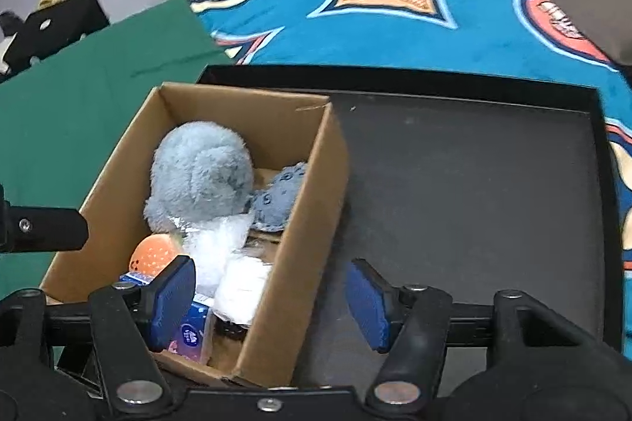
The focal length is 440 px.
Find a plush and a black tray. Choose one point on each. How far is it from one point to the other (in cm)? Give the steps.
Plush: at (203, 172), depth ≈ 31.1 cm
Black tray: at (480, 182), depth ≈ 34.6 cm
Difference across the image ≈ 22.8 cm
Depth difference = 34.6 - 31.1 = 3.5 cm
Total distance = √(difference across the image² + depth difference²) = √(22.8² + 3.5²) = 23.1 cm
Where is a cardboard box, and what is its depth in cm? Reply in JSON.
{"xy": [285, 130], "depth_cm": 34.9}
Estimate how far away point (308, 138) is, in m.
0.349
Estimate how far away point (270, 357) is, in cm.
23.8
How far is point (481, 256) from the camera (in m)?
0.310
